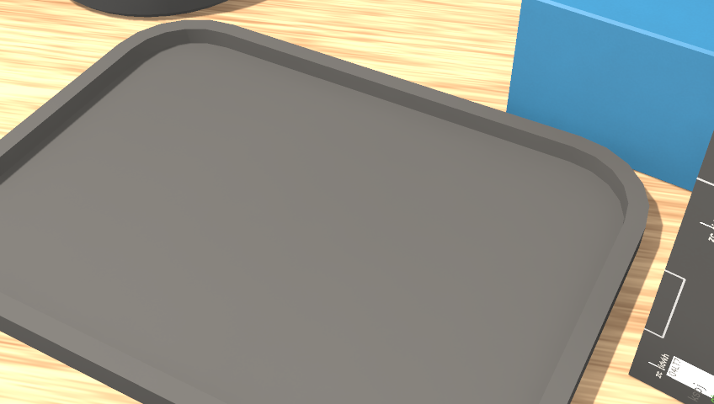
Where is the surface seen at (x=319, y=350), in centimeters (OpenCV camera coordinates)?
(-1.3, 5.0, 30.9)

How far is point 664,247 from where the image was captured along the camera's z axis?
34.5cm

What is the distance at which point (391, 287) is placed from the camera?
0.328 m

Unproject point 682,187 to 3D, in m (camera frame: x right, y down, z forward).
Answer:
(0.129, -0.006, 0.366)

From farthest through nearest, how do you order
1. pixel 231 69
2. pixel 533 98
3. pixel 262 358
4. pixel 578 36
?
pixel 231 69
pixel 533 98
pixel 578 36
pixel 262 358

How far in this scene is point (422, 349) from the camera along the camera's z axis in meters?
0.309

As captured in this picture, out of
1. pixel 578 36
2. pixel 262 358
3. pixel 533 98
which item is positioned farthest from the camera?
pixel 533 98

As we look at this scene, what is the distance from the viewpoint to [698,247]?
0.255 m

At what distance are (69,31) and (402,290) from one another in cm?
22.6

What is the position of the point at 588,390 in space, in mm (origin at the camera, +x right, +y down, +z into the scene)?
(75, 61, 301)

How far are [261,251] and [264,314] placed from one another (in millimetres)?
30

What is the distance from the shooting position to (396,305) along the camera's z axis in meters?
0.322

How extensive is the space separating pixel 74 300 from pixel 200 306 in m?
0.045

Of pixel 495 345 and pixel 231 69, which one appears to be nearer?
pixel 495 345

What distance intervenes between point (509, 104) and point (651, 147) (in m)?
0.061

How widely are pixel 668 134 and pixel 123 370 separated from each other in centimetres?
21.8

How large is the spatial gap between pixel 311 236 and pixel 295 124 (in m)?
0.065

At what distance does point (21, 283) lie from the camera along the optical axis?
13.00 inches

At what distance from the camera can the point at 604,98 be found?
36.0 centimetres

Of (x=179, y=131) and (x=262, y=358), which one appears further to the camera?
(x=179, y=131)

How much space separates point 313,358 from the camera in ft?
1.005

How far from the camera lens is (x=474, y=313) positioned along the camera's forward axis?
0.320 m

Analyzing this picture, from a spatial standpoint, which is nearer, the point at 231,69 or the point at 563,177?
the point at 563,177
